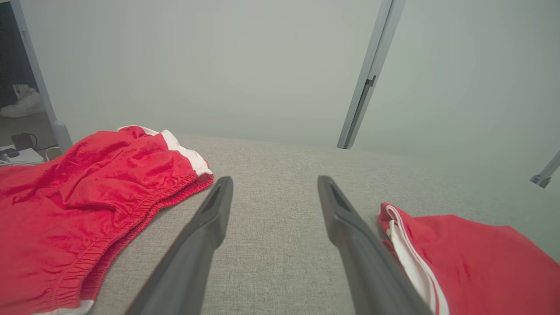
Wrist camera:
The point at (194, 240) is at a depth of 7 cm.
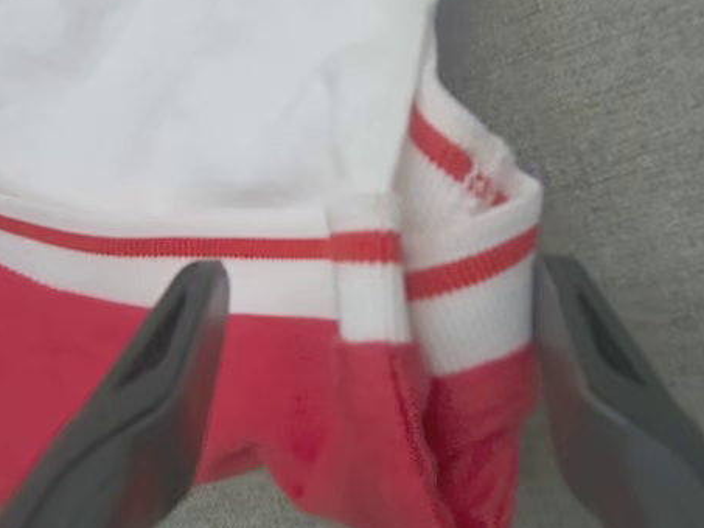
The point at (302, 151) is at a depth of 12 cm.
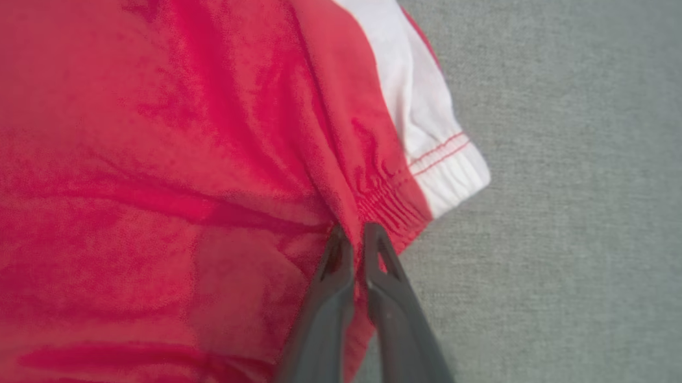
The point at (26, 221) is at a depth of 9 cm.
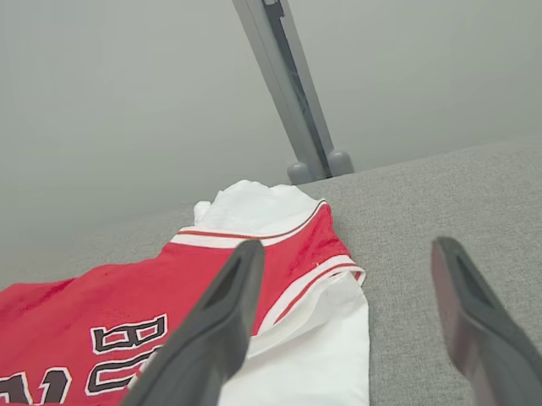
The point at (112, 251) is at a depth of 45 cm.
